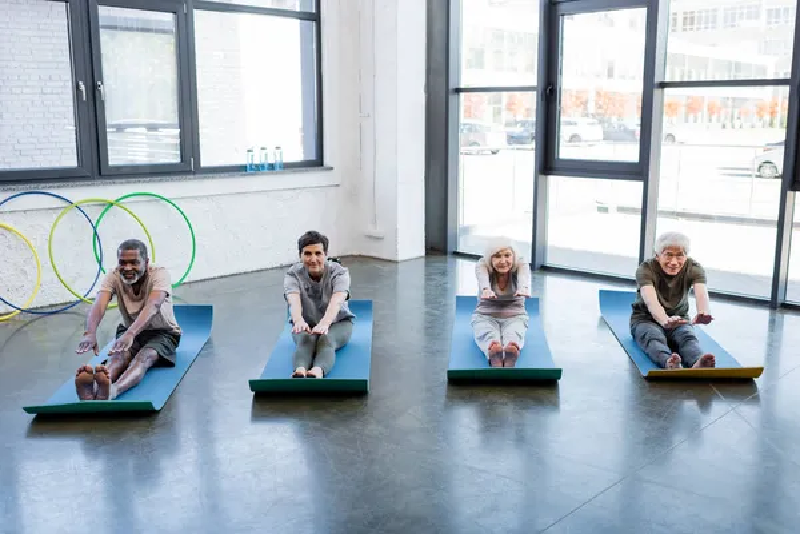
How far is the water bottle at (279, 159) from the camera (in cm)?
715.6
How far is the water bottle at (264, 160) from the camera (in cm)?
708.4
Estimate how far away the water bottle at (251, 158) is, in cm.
699.6
